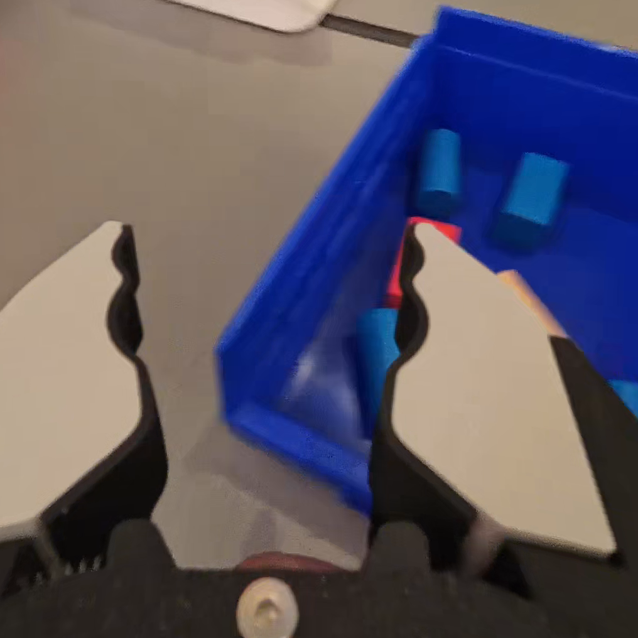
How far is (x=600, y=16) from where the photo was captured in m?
0.49

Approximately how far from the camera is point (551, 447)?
0.08m

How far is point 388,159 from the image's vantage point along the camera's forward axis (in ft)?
1.07

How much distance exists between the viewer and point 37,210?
1.174ft

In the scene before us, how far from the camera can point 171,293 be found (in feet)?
1.09

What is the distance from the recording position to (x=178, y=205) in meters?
0.37

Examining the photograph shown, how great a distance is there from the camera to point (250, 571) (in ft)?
0.18

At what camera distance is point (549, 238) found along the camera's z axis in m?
0.36

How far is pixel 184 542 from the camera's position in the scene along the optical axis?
269 mm
